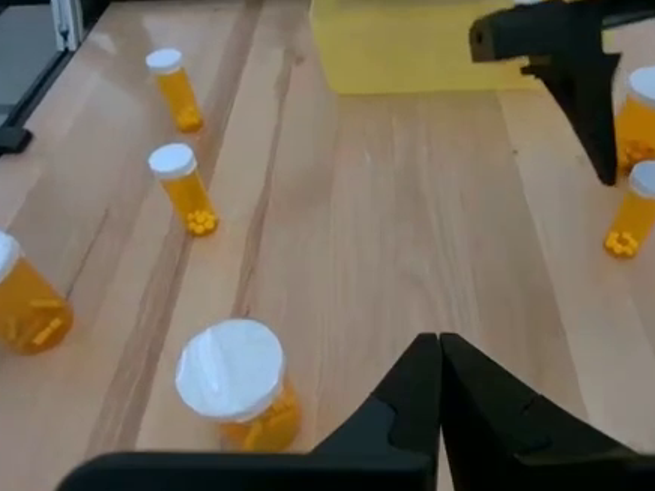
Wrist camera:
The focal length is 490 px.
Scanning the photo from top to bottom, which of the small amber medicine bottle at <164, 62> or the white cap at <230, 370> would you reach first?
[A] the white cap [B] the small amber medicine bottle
[B] the small amber medicine bottle
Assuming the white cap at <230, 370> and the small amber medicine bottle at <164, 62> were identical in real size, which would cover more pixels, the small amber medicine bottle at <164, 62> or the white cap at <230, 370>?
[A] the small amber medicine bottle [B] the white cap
[B] the white cap
